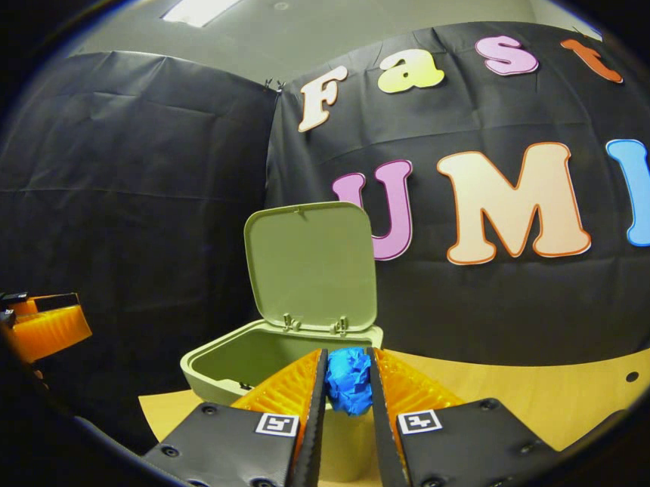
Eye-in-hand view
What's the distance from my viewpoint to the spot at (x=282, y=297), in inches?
Estimated at 14.1 in.
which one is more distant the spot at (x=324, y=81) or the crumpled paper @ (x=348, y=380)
The farther one is the spot at (x=324, y=81).
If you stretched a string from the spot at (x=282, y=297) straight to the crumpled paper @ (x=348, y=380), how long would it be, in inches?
Estimated: 10.4 in.
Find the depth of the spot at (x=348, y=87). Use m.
Looks like 0.773 m.
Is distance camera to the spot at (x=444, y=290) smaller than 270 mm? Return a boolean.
false
